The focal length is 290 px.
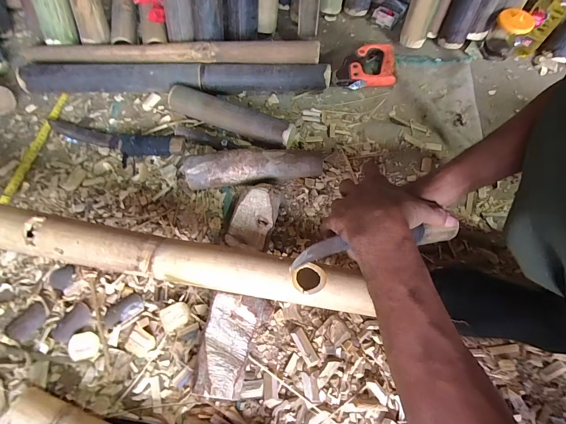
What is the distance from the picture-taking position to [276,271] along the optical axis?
412 millimetres

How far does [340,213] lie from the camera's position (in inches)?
13.49

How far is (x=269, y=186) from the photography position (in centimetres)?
51.2

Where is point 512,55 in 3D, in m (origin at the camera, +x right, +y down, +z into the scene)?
(0.569, -0.390, 0.729)

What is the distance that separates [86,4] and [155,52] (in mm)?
176

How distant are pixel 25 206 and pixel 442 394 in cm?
68.8

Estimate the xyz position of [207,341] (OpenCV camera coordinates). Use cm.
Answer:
(-10.7, 18.3, 41.7)

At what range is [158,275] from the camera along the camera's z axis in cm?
40.5

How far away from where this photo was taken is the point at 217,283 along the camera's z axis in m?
0.418

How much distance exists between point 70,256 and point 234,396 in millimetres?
292

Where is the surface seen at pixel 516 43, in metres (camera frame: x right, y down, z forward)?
(0.547, -0.394, 0.688)

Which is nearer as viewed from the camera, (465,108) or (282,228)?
(282,228)

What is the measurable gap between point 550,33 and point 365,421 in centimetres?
93.9

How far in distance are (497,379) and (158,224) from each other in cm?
60.3

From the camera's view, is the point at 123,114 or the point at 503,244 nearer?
the point at 503,244

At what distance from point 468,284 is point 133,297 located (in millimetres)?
504

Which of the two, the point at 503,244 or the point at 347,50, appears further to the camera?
the point at 347,50

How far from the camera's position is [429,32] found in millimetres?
738

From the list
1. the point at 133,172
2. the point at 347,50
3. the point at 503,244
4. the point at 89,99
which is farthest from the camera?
the point at 347,50

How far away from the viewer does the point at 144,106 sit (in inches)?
25.00

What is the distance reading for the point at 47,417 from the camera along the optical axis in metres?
0.380

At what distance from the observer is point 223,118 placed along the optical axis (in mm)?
582

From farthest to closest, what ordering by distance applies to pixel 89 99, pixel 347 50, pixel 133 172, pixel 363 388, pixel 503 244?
pixel 347 50
pixel 89 99
pixel 133 172
pixel 503 244
pixel 363 388
